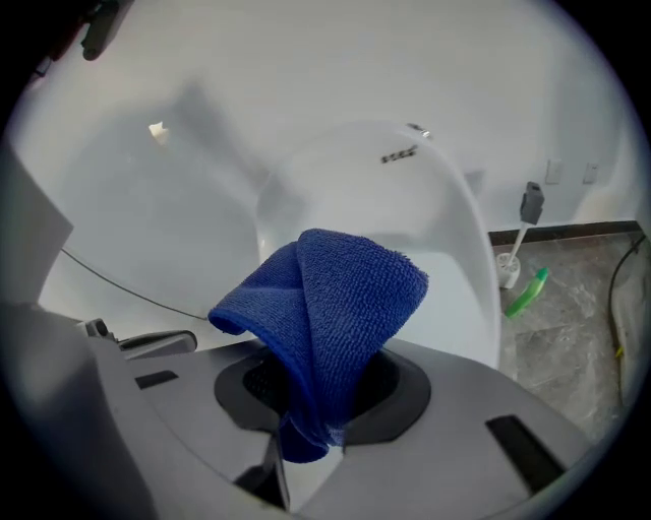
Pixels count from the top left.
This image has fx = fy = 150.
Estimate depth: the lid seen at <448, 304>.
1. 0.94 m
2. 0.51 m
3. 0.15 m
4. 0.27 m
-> 3
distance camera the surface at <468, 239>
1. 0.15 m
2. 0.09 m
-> 1
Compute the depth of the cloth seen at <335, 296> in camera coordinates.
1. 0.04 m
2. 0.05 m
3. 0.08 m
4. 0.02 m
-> 3
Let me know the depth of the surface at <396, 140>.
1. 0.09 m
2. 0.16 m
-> 2
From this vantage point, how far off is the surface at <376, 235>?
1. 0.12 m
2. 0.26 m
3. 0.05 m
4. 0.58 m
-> 2
